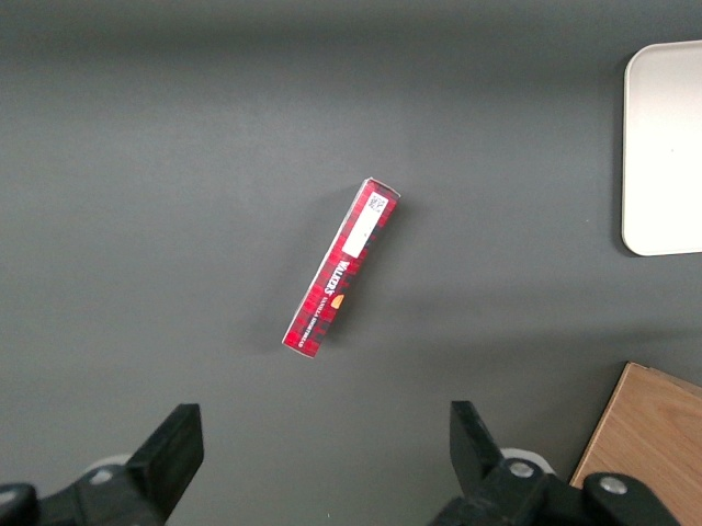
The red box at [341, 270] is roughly 40 millimetres across.
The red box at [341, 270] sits 483 millimetres from the camera.
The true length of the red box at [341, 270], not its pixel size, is 216 millimetres.
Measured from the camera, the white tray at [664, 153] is 541 millimetres away.
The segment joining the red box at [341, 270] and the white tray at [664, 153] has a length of 441 millimetres.
